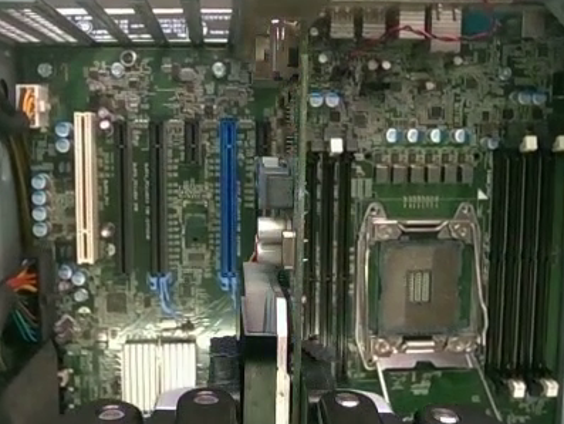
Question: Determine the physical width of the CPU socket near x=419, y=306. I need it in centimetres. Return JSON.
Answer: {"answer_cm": 7.7}

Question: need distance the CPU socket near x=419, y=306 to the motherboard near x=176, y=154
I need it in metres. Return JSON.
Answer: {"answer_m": 0.173}

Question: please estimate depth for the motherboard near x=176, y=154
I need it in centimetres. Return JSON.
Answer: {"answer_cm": 32.8}

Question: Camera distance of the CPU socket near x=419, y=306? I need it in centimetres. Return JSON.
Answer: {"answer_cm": 33.9}

